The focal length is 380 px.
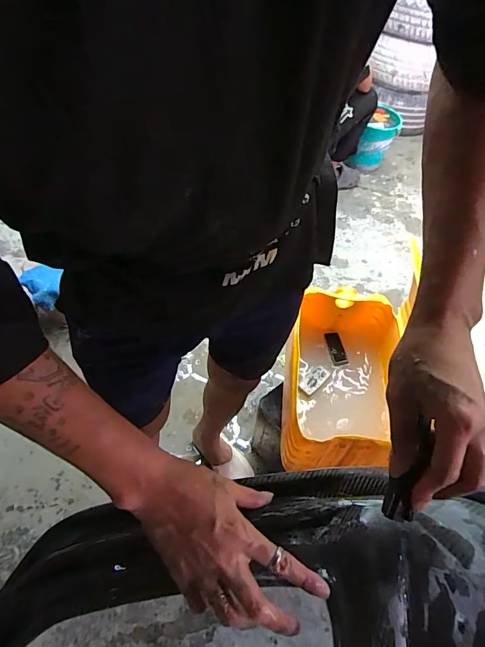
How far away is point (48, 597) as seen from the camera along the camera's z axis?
1.176 feet

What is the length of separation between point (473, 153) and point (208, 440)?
39.03 inches

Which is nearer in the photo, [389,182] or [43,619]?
[43,619]

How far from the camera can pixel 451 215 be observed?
0.305 meters

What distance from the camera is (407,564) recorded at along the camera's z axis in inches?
12.56

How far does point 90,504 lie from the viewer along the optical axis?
3.540ft

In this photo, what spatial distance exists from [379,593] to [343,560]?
3.6 centimetres

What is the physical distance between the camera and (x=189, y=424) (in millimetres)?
1260

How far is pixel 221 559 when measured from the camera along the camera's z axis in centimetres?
30.2

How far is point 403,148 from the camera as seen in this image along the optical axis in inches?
95.37

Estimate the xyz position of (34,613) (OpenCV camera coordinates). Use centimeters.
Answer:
(-19.3, 26.8, 34.8)

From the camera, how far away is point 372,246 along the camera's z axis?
182.5cm

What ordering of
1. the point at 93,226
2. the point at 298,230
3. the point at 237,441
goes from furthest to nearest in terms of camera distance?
the point at 237,441
the point at 298,230
the point at 93,226

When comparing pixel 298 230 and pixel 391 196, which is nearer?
pixel 298 230

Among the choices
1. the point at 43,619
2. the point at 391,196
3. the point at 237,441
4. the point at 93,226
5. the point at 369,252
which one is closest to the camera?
the point at 93,226

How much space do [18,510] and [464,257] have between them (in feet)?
4.178

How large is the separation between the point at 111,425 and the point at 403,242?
184.0 centimetres

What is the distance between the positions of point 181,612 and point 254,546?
880 mm

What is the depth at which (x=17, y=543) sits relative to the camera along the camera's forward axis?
104.2 centimetres

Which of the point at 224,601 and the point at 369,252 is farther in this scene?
the point at 369,252

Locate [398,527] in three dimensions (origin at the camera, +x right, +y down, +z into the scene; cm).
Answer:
(14.1, 18.3, 33.7)

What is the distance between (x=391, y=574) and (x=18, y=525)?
1122 millimetres

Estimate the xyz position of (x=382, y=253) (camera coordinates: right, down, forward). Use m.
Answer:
(0.660, -0.327, 1.797)
